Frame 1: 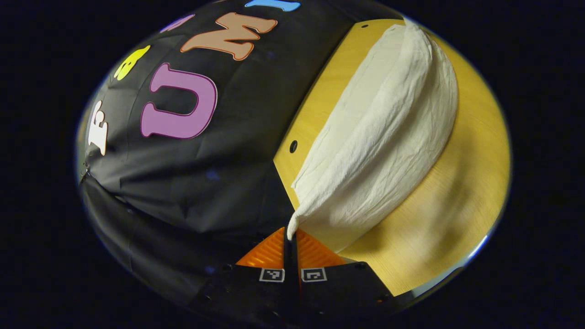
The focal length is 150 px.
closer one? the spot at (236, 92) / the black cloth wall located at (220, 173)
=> spot at (236, 92)
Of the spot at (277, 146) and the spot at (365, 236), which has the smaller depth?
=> spot at (365, 236)
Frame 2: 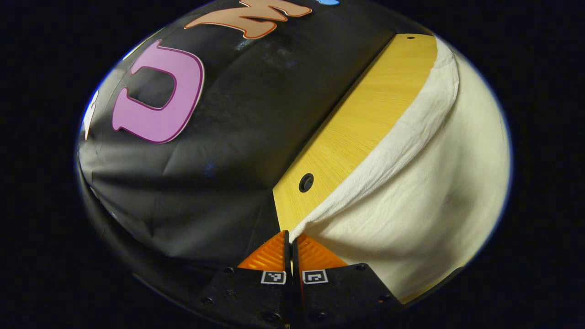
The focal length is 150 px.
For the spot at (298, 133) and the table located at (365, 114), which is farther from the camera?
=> spot at (298, 133)
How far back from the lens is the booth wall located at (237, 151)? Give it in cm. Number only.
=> 35.3
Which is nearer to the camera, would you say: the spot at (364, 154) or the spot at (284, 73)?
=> spot at (364, 154)
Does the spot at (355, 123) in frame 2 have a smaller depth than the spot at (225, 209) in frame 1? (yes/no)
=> yes
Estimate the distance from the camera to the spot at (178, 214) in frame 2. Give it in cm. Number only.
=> 32.1
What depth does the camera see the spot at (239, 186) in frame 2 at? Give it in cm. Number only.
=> 40.4
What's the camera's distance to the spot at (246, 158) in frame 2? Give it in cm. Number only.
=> 37.2
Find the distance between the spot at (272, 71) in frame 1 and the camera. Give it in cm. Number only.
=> 43.8
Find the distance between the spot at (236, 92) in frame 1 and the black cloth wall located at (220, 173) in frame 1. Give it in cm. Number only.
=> 36.4
